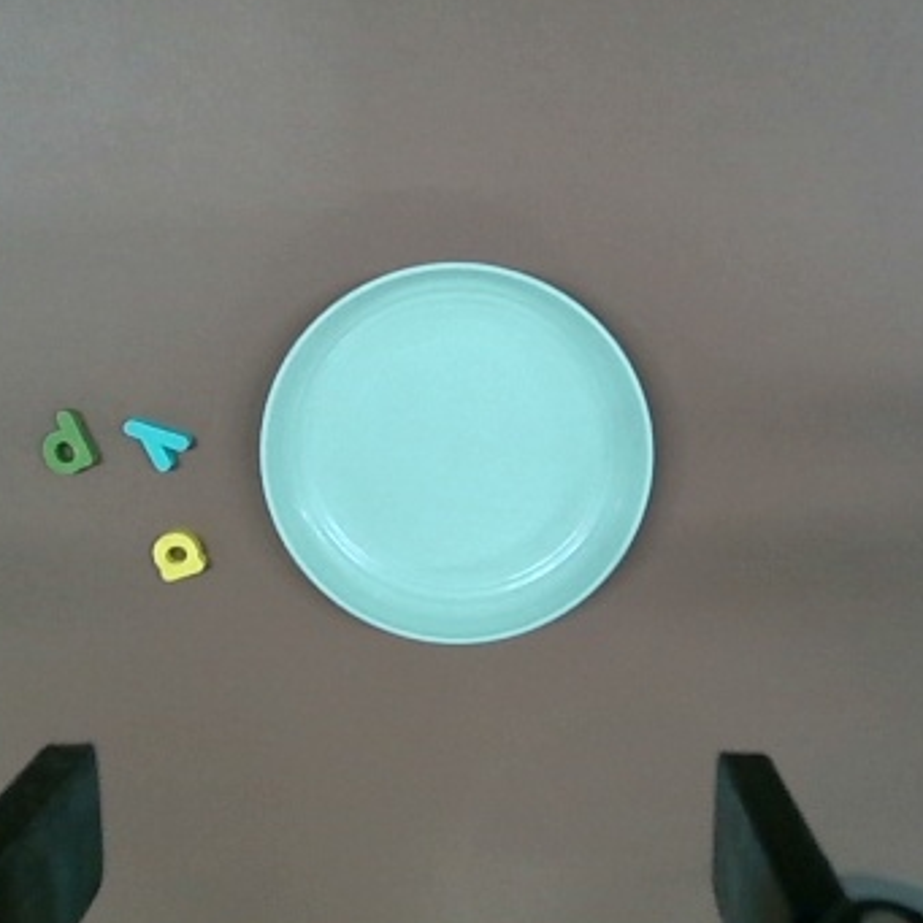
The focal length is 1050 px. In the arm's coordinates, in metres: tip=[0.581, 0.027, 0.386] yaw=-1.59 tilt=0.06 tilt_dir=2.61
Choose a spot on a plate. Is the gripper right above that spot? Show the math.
Plate: pixel (458, 429)
Spot straight below the gripper: (478, 385)
Gap right in the picture: about -0.012 m
Gap up in the picture: about -0.023 m
Picture right, in the arm's axes = (cos(yaw), sin(yaw)) = (cos(-1.59), sin(-1.59)) = (-0.019, -1.000)
Picture up, in the arm's axes = (-sin(yaw), cos(yaw)) = (1.000, -0.019)
Move = gap right * picture right + gap up * picture up = -0.012 * (-0.019, -1.000) + (-0.023) * (1.000, -0.019) = (-0.023, 0.012) m
Target = tip + move = (0.581, 0.027) + (-0.023, 0.012) = (0.558, 0.039) m
Distance to move = sqrt((-0.023)^2 + 0.012^2) = 0.026 m
Lined up (within 0.02 m)? 0.026 >= 0.02, so no
